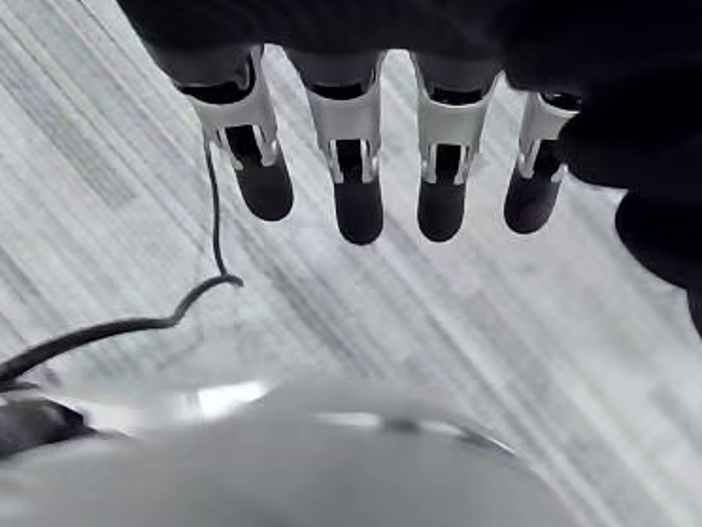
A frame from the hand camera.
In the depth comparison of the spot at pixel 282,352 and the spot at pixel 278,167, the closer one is the spot at pixel 278,167.
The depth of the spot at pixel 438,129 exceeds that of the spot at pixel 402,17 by 3 inches.
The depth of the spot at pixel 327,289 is 24 inches.
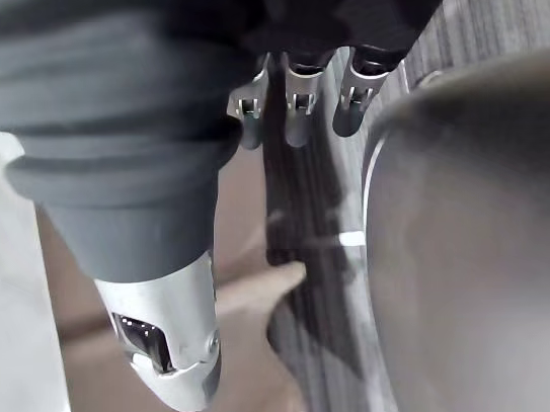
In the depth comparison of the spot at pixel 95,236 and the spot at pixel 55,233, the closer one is the spot at pixel 95,236.
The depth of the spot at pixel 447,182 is 6 inches.
